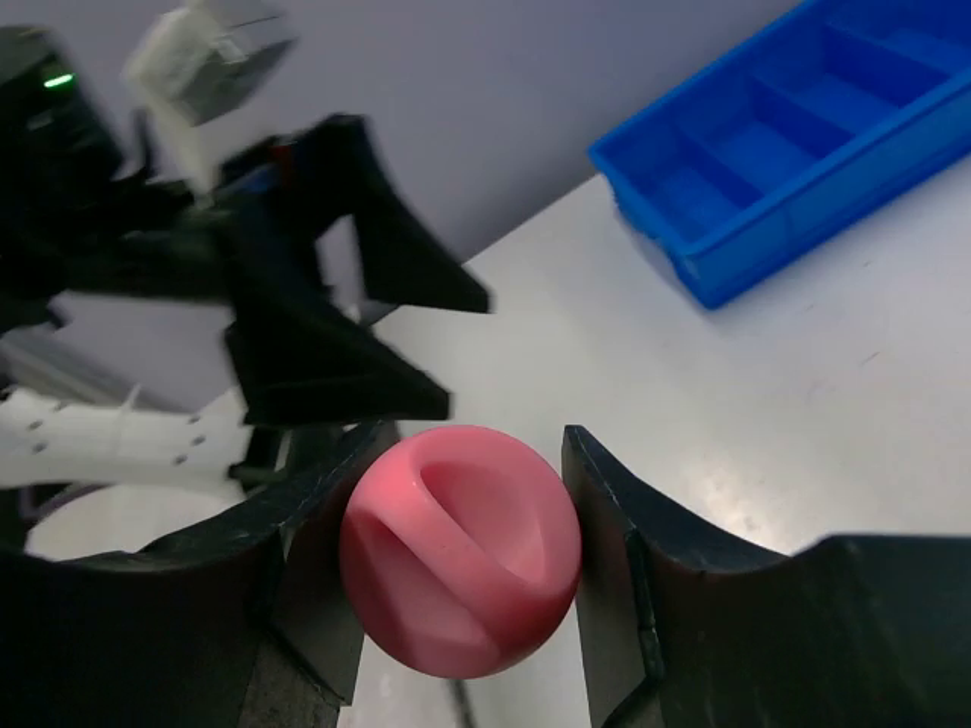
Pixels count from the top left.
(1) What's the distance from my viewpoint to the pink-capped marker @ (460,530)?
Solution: about 0.092m
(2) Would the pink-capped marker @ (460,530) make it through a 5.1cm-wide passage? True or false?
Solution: true
